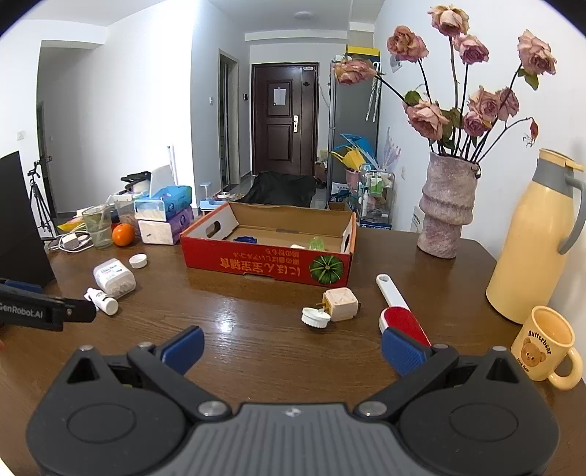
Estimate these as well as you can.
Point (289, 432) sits 0.048 m from the camera.
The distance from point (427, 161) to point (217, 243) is 1.319 m.
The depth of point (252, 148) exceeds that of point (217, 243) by 4.088 m.
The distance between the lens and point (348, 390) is 0.293 m.
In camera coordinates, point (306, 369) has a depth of 0.323 m.
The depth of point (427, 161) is 1.308 m.
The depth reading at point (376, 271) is 0.528 m.
